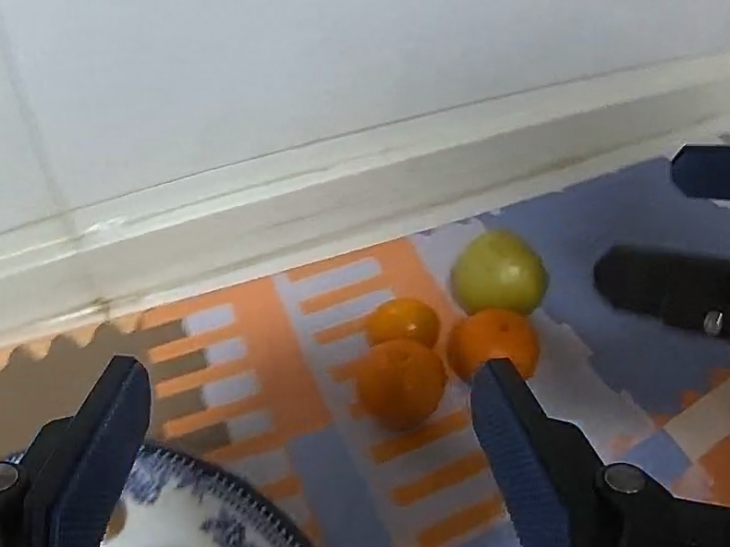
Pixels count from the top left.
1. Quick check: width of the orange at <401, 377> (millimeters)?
Around 39 millimetres across.
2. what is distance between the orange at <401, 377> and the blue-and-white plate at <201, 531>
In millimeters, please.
~107 millimetres
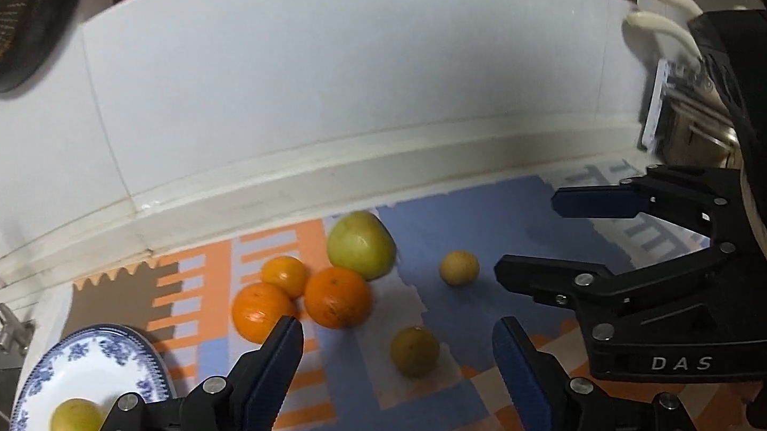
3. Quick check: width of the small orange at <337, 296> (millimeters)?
Around 41 millimetres across.
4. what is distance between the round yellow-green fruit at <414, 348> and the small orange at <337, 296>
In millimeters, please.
~54 millimetres
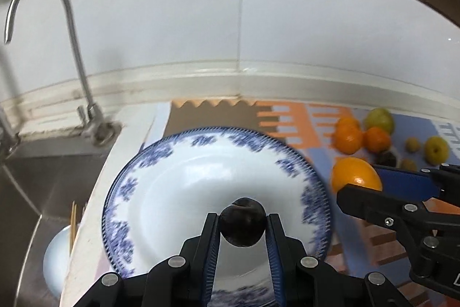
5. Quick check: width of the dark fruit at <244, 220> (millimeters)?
Around 26 millimetres across.
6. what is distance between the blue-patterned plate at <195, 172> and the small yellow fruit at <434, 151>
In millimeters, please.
~350 millimetres
